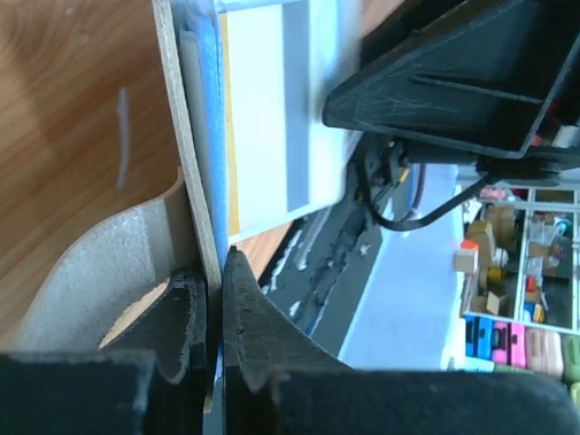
**Question:** Please identify which of the spot at (562, 359) and the spot at (525, 243) is nearest the camera.
**Answer:** spot at (562, 359)

**Question:** Please identify which of the spot at (98, 405) and the spot at (474, 124) is nearest the camera.
**Answer:** spot at (98, 405)

**Question:** Please identify which of the spot at (211, 233) and the spot at (563, 248) is nearest the camera.
**Answer:** spot at (211, 233)

**Question:** Is the spot at (509, 31) more distant from the camera than 15 cm?
**Answer:** Yes.

**Question:** need distance the spot at (98, 405) to the spot at (474, 124)
Use cm. Number only.
**Answer:** 20.5

